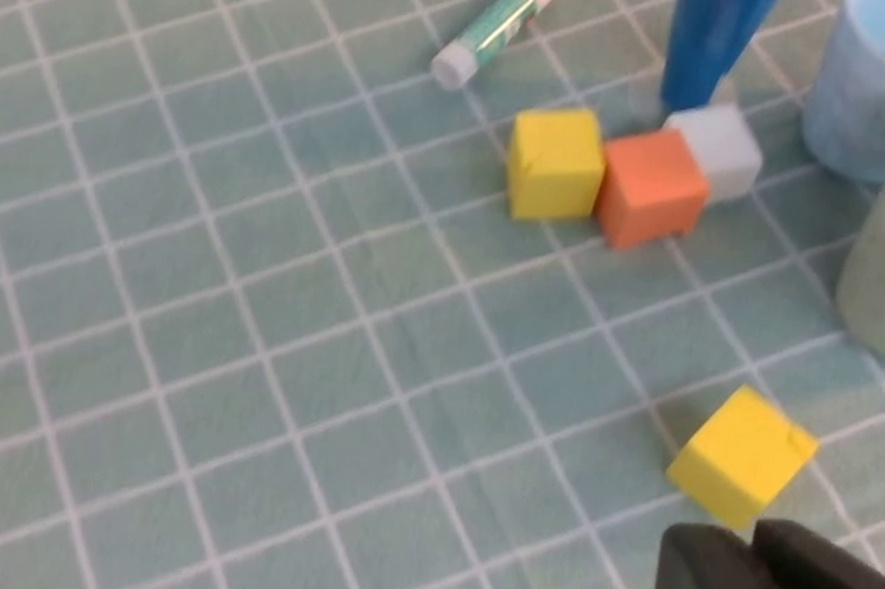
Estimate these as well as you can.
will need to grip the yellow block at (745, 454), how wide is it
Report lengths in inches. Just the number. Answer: 2.0
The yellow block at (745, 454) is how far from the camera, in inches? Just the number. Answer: 15.3
